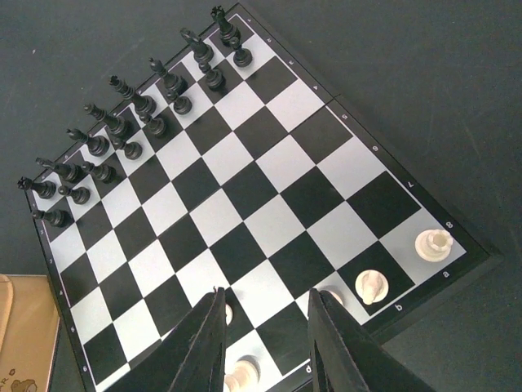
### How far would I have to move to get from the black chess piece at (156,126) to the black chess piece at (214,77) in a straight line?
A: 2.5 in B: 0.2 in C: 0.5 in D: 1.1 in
A: 2.5 in

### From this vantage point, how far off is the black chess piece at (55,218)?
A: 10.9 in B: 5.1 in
A: 10.9 in

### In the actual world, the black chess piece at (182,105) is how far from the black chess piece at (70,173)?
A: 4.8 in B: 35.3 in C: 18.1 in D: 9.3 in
A: 4.8 in

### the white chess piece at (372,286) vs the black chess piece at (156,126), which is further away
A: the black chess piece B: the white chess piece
A: the black chess piece

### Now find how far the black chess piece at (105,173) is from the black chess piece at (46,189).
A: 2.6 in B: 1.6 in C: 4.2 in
A: 2.6 in

